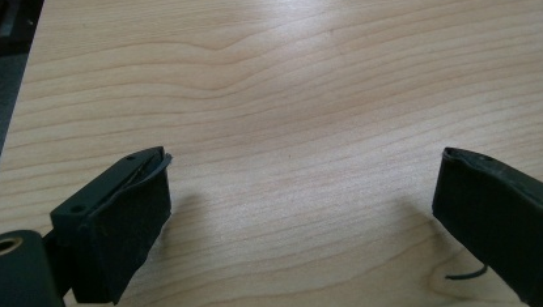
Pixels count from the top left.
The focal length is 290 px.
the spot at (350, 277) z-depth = 9 centimetres
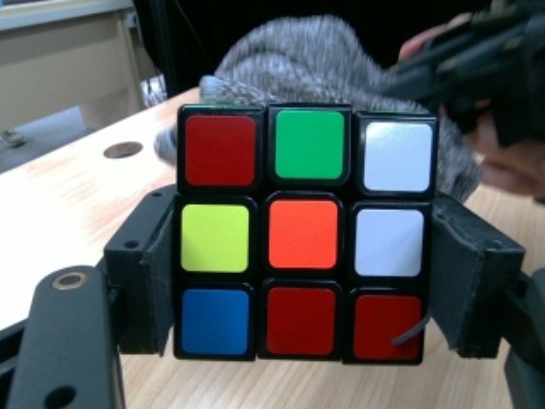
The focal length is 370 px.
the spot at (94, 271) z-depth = 7 centimetres
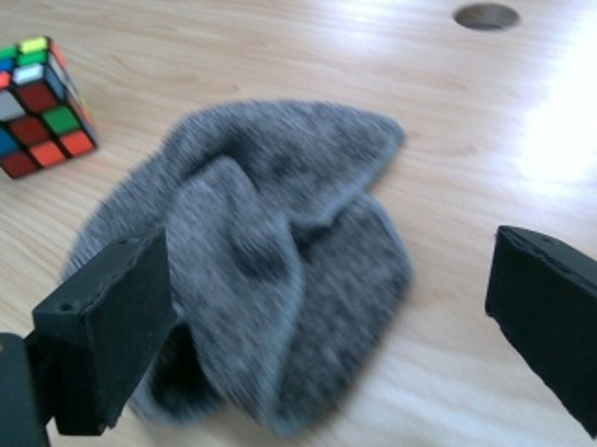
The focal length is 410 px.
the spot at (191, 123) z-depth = 19 centimetres
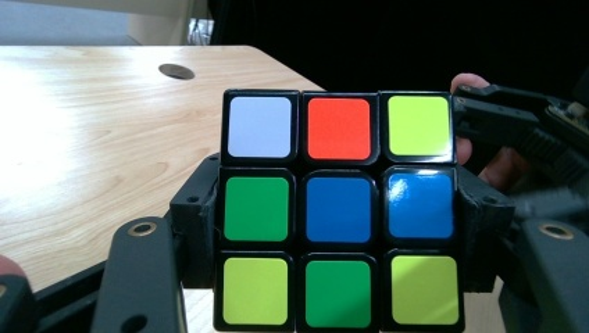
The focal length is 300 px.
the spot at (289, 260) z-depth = 7 centimetres
